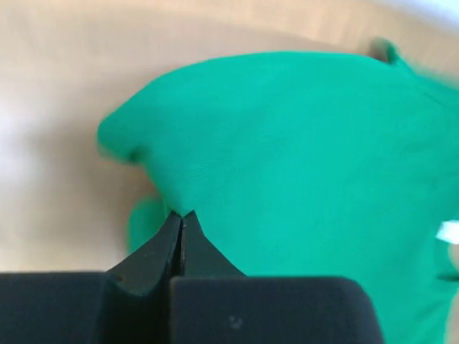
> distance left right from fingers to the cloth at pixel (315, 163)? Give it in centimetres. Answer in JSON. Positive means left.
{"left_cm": -14.4}
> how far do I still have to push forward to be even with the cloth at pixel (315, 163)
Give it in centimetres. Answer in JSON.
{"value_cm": 17.1}
